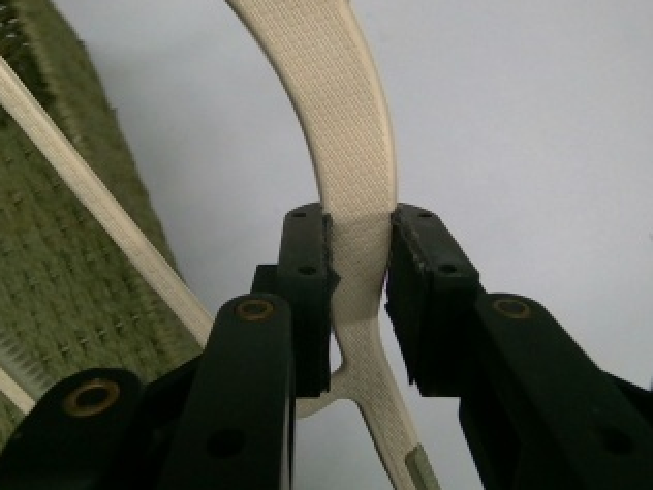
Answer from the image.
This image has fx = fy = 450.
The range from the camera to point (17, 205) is 283 mm.
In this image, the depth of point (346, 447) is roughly 319 mm.
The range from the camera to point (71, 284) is 286 mm.
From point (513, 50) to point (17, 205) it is 372 mm.
